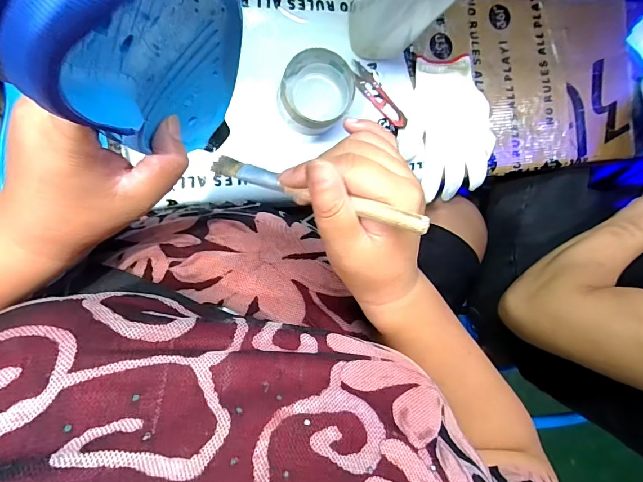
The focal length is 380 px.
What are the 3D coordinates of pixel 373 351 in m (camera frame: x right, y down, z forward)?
(0.033, 0.069, 0.241)

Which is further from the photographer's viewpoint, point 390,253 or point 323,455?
point 390,253

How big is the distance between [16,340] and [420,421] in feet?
0.649

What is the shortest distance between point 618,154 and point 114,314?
0.716m

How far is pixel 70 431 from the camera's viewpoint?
0.146 m

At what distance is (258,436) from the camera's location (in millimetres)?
169

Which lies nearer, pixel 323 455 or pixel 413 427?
pixel 323 455

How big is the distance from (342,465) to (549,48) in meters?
0.627

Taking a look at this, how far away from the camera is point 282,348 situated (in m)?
0.212

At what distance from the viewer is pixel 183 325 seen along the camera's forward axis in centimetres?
19.3

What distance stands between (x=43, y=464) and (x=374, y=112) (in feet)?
1.508

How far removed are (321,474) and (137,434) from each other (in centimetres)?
8.0

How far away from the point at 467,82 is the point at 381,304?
0.389m

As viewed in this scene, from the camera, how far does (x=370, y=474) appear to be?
0.579 feet

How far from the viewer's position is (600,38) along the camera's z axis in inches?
22.91

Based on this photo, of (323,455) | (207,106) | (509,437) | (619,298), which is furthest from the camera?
(619,298)

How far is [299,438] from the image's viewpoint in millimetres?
175

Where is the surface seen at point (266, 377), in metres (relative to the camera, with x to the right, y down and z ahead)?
(-0.027, 0.068, 0.189)

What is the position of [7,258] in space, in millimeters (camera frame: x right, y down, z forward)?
(-176, 10, 215)

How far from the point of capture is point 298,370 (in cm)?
20.0

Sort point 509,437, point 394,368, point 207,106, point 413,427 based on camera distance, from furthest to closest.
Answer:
1. point 509,437
2. point 207,106
3. point 394,368
4. point 413,427

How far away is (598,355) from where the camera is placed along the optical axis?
1.422ft

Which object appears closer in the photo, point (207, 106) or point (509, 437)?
point (207, 106)
